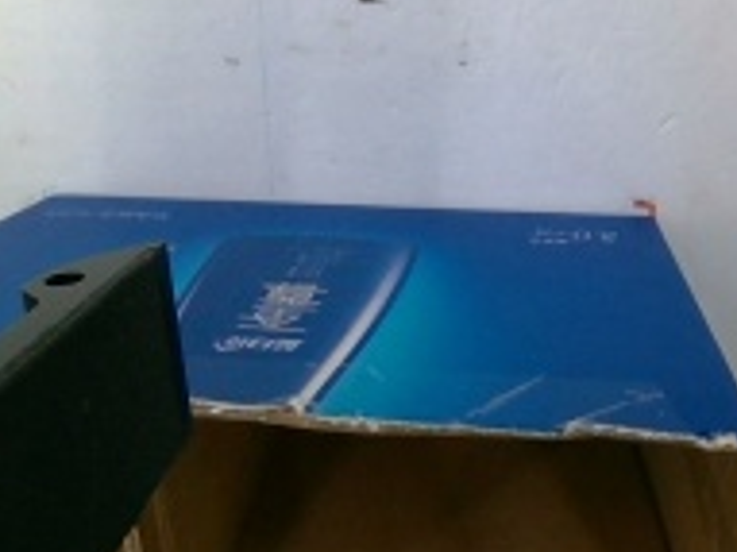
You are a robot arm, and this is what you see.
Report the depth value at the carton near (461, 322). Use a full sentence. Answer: The distance between the camera and the carton near (461, 322) comes out to 23.6 centimeters.
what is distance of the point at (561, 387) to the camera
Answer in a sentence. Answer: The camera is separated from the point at (561, 387) by 19.9 centimeters.
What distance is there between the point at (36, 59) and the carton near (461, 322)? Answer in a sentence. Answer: Taking depth into account, the point at (36, 59) and the carton near (461, 322) are 20.9 centimeters apart.
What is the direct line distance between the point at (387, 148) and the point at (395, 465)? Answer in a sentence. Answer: A straight line from the point at (387, 148) to the point at (395, 465) would be 12.7 centimeters long.
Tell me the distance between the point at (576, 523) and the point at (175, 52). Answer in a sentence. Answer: Going straight from the point at (576, 523) to the point at (175, 52) covers 23.2 centimeters.
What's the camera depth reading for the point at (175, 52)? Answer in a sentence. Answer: From the lens, the point at (175, 52) is about 33.4 centimeters away.
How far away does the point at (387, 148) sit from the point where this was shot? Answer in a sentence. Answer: The distance between the lens and the point at (387, 148) is 33.6 centimeters.
